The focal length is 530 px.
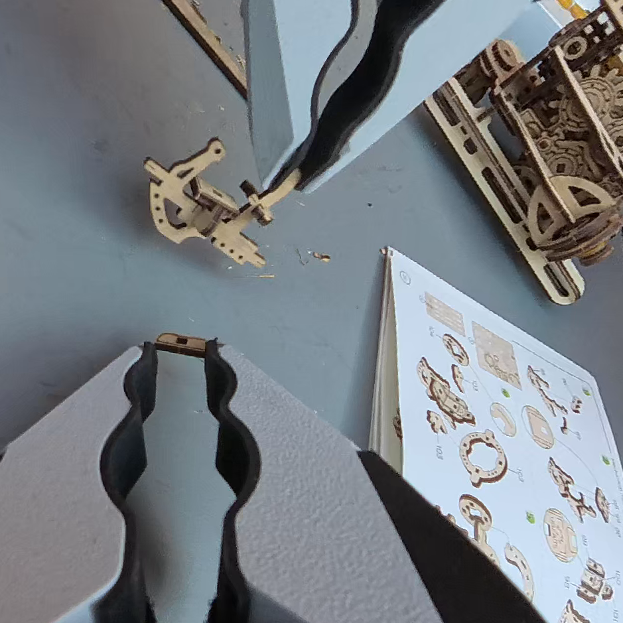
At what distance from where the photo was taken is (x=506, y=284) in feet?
0.994

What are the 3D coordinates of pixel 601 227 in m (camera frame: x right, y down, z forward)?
(0.119, -0.031, 0.280)

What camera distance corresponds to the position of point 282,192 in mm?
166

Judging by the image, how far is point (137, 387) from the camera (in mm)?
112

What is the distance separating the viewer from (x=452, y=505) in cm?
19.0

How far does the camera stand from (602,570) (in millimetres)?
228

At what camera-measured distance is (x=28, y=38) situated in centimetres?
17.7

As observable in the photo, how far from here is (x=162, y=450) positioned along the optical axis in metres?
0.146

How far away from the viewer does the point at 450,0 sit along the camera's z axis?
13.0 centimetres

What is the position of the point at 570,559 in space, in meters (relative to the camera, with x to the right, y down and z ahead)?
(0.094, 0.097, 0.219)

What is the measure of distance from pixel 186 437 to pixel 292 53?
101mm

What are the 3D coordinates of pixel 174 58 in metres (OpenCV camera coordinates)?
(-0.057, -0.095, 0.217)

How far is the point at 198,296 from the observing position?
0.178 meters
